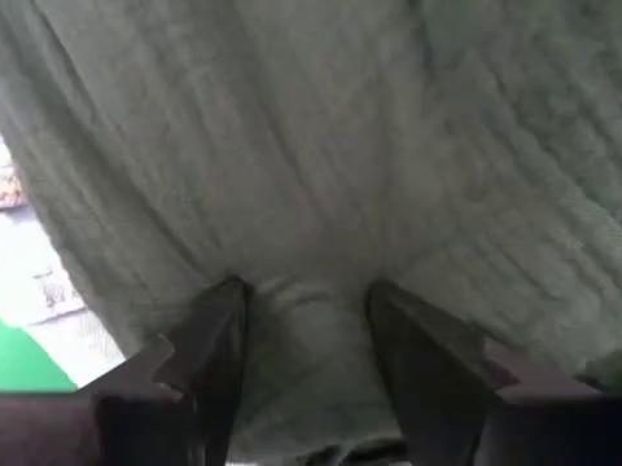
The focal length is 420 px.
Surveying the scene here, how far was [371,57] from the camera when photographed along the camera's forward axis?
0.341ft

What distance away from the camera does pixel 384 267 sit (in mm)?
117

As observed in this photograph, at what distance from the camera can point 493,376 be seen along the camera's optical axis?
0.209 ft

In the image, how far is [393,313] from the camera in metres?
0.095

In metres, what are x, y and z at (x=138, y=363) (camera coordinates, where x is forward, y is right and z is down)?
(0.062, -0.026, 0.020)

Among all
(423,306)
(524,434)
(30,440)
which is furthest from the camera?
(423,306)

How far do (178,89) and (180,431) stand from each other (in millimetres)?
81

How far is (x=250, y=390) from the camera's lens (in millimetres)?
115

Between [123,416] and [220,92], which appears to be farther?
[220,92]

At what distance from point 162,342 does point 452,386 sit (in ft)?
0.163

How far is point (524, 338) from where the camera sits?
0.112m

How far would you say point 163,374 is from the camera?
0.059m

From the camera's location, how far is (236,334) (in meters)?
0.083

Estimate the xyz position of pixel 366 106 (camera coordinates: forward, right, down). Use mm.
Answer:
(107, 13, -32)

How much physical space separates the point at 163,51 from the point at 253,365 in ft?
0.279

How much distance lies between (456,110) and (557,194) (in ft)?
0.109

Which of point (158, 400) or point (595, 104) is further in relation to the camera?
point (595, 104)

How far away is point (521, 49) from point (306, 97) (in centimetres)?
5.3

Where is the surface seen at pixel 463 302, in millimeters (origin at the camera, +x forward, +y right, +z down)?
(113, 39, 18)

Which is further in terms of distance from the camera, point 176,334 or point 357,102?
point 357,102

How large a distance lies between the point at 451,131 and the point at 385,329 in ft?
0.171

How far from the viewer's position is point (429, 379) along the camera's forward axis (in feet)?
0.270

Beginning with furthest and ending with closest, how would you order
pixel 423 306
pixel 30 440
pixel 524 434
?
1. pixel 423 306
2. pixel 524 434
3. pixel 30 440
